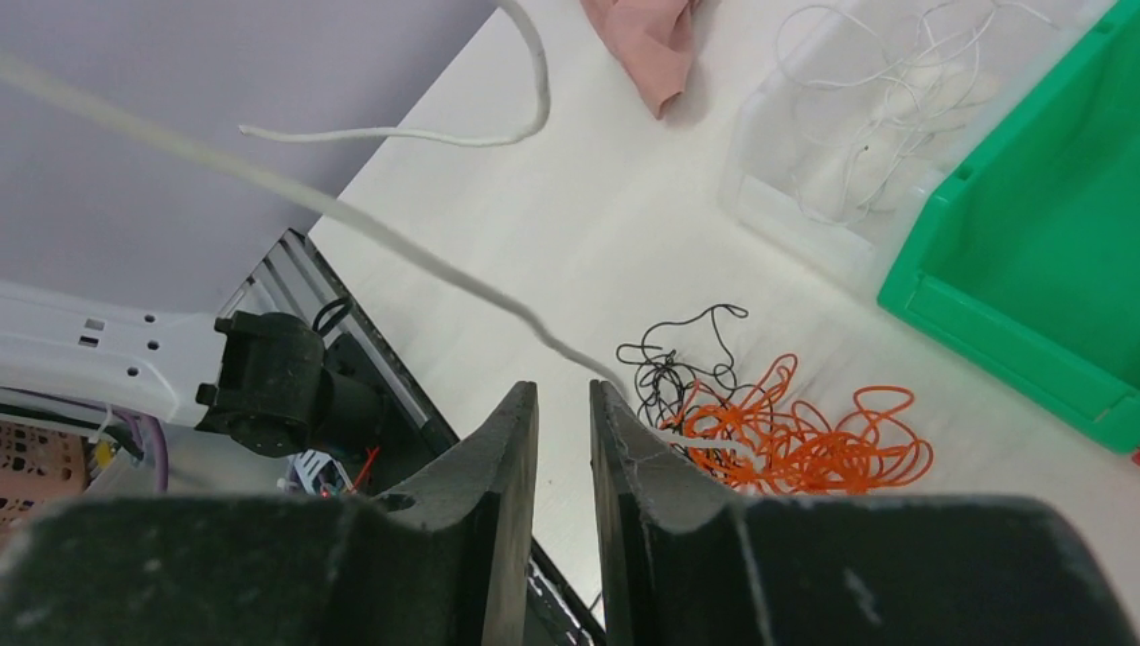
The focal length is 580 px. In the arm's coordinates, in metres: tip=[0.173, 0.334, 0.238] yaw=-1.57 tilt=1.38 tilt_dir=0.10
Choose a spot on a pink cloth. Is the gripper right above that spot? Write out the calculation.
Pink cloth: pixel (635, 37)
Spot straight below the gripper: (753, 514)
Offset right in the image ≈ -0.026 m
Offset up in the image ≈ 0.345 m
Image right, in the arm's axes = (cos(yaw), sin(yaw)) = (cos(-1.57), sin(-1.57)) = (0.001, -1.000)
Image up, in the arm's axes = (-sin(yaw), cos(yaw)) = (1.000, 0.001)
Move = offset right * image right + offset up * image up = -0.026 * (0.001, -1.000) + 0.345 * (1.000, 0.001) = (0.345, 0.026) m
Target = tip + move = (0.173, 0.334) + (0.345, 0.026) = (0.518, 0.360) m
Length of the move = sqrt(0.345^2 + 0.026^2) = 0.346 m
Lined up (within 0.02 m)? 0.346 >= 0.02, so no
